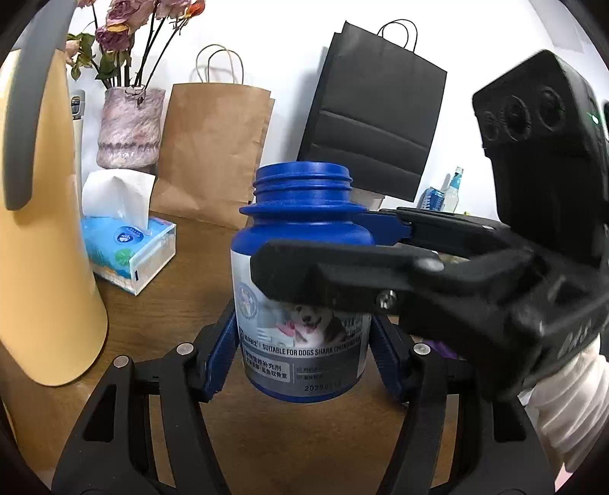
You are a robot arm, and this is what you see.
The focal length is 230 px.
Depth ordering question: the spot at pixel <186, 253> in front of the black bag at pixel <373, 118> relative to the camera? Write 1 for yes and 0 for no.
1
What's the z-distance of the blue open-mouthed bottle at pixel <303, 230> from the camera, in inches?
3.2 inches
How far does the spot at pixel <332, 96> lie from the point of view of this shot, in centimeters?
34.7 centimeters
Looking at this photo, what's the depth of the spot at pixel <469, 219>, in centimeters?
11.6 centimeters
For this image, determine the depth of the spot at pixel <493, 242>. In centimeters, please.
9.2 centimeters
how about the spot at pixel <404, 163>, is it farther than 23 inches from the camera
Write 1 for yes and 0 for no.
0
